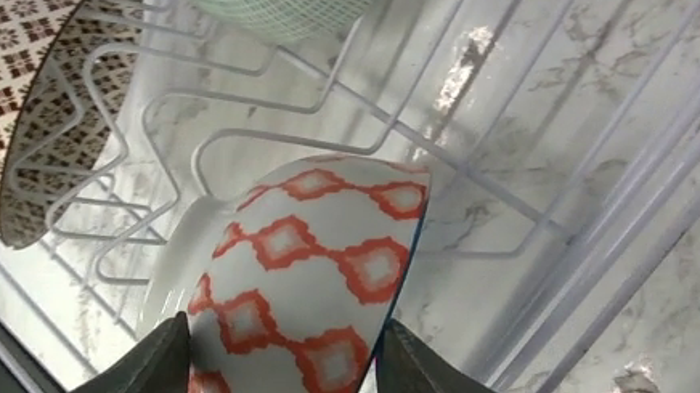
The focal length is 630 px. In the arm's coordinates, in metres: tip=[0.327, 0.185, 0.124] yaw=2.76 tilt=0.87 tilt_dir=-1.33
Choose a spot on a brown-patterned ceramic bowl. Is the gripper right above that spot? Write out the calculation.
Brown-patterned ceramic bowl: pixel (10, 125)
Where the gripper would land: (283, 334)
Gap right in the picture: about -0.101 m
Gap up in the picture: about 0.049 m
Picture right, in the arm's axes = (cos(yaw), sin(yaw)) = (cos(2.76), sin(2.76)) = (-0.928, 0.372)
Picture up, in the arm's axes = (-sin(yaw), cos(yaw)) = (-0.372, -0.928)
Move = gap right * picture right + gap up * picture up = -0.101 * (-0.928, 0.372) + 0.049 * (-0.372, -0.928) = (0.076, -0.083) m
Target = tip + move = (0.327, 0.185) + (0.076, -0.083) = (0.403, 0.102) m
Distance to move = sqrt(0.076^2 + (-0.083)^2) = 0.113 m
Lined up (within 0.02 m)? 0.113 >= 0.02, so no
